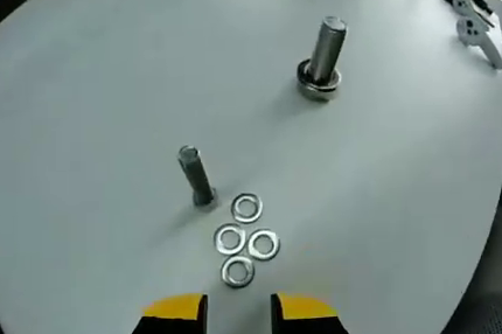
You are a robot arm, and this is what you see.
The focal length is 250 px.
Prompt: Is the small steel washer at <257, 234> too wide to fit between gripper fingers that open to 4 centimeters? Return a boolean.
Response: false

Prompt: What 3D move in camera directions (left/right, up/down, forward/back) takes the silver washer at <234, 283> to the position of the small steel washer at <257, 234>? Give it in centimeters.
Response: right 1.4, up 2.7, forward 1.0

